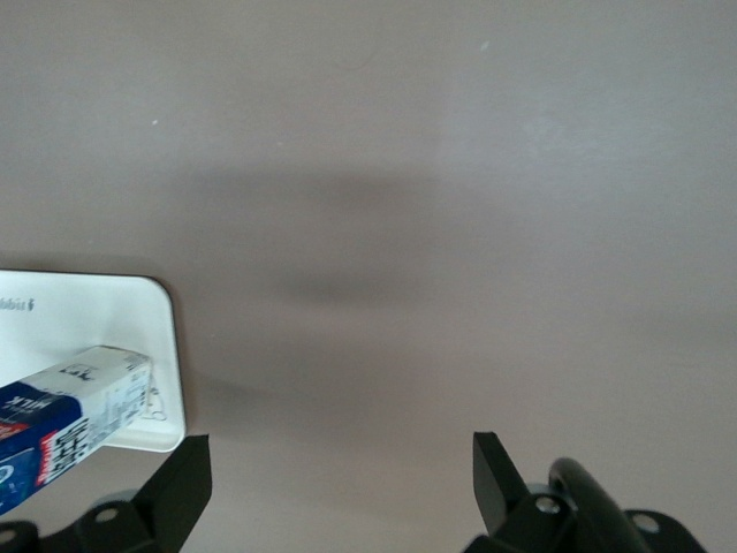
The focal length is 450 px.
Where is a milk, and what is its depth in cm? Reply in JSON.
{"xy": [69, 417], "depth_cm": 40.5}
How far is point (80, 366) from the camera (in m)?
0.47
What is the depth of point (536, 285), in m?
0.42
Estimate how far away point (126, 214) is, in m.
0.48
